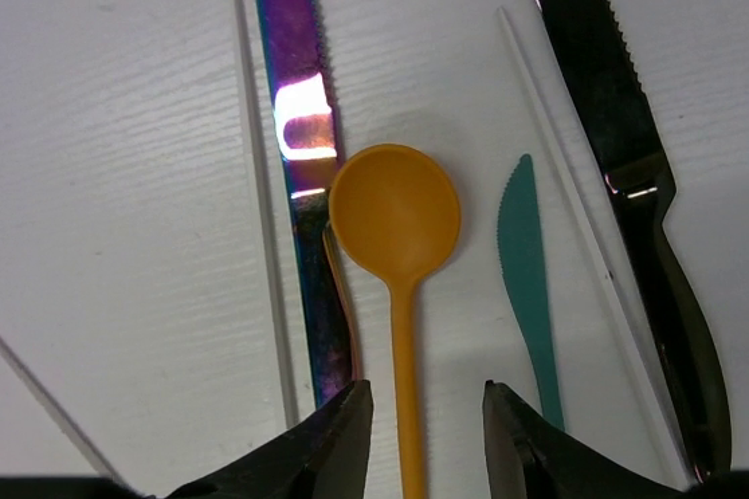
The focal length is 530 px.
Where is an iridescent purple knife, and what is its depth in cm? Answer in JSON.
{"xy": [302, 121], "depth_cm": 16.7}
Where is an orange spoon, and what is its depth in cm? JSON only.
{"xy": [396, 215], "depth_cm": 16.5}
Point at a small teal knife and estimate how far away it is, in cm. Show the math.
Location: (526, 268)
Edge pixels: (507, 295), (546, 290)
Size in the image = √((546 - 507)² + (295 - 290)²) = 39 px
Real size ≈ 1.3 cm
Distance from the camera = focal length · real size / size in the image = 530 · 1.3 / 39 = 17.7 cm
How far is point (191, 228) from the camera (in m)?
0.184
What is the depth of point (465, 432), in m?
0.192
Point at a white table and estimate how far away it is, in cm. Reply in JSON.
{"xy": [121, 201], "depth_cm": 18.5}
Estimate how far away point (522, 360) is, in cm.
18.1
